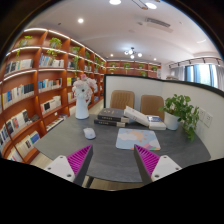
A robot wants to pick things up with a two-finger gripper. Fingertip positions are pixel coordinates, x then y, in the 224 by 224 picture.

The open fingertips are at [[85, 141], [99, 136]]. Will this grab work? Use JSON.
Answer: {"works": false, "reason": "misses"}

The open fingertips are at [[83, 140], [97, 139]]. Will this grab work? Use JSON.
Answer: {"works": false, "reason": "misses"}

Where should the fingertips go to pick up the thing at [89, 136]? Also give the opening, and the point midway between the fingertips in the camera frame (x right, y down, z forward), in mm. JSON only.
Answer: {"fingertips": [[83, 135], [96, 134]], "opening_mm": 82, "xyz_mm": [-134, 138, 499]}

